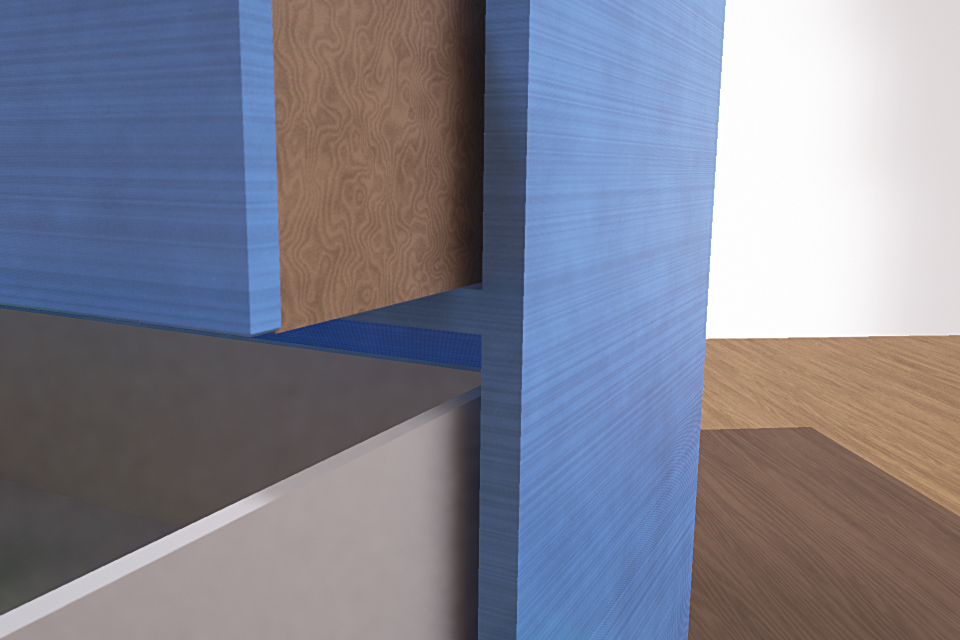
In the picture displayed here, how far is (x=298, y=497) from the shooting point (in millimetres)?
250

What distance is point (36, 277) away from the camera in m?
0.258

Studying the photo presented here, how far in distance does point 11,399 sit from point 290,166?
42.1 centimetres

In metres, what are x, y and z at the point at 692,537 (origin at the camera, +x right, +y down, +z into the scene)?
(0.156, 0.160, 0.626)

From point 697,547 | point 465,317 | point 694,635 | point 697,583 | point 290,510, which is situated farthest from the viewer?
point 697,547

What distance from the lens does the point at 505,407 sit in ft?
1.063

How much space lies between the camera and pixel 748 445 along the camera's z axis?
1254 millimetres

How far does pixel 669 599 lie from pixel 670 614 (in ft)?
0.048

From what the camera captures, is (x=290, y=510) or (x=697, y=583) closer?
(x=290, y=510)

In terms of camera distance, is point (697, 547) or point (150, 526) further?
point (697, 547)

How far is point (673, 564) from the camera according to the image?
57.8 cm

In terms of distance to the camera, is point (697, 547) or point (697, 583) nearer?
point (697, 583)

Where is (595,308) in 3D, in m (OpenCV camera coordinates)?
(0.052, -0.005, 0.386)

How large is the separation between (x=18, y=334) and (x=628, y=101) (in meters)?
0.406

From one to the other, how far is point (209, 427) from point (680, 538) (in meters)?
0.324

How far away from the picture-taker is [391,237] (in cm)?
28.2

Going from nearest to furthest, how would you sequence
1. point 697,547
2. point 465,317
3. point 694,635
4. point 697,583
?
point 465,317 → point 694,635 → point 697,583 → point 697,547

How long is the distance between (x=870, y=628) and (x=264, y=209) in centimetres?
73.3

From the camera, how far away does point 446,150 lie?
309mm

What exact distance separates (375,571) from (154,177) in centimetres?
14.8

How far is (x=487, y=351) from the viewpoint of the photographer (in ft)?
1.063

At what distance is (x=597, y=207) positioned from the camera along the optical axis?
1.234ft

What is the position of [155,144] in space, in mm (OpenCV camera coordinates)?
(-87, -47, 228)
